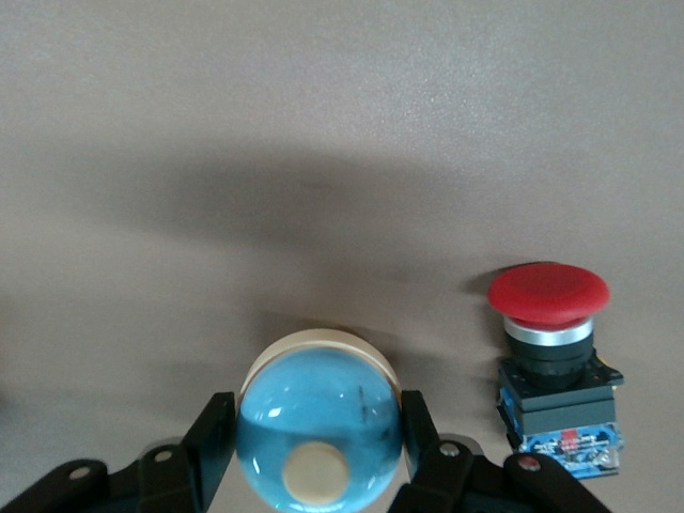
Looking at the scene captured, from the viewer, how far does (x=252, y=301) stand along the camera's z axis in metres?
0.166

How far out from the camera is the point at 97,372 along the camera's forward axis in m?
0.179

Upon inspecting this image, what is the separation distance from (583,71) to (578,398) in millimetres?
110

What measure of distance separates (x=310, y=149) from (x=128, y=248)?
8.3 cm

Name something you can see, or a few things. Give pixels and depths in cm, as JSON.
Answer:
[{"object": "red push button", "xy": [549, 352], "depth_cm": 13.5}, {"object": "blue bell", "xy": [317, 429], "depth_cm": 12.9}]

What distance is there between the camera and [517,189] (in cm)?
14.9

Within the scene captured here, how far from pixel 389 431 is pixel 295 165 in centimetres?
9.8

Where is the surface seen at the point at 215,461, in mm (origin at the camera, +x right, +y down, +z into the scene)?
(-41, 65, 131)

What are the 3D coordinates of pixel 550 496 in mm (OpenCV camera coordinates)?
(46, 54, 92)

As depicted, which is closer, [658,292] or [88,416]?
[658,292]

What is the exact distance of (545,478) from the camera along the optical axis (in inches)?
3.86

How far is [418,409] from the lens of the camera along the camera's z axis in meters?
0.139

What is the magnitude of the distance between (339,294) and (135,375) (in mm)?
97

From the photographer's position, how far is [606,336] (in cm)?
16.1

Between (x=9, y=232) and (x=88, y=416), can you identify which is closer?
(x=9, y=232)

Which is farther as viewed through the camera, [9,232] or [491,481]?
[9,232]

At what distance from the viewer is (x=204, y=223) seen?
0.159m

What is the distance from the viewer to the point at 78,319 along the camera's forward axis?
0.173m
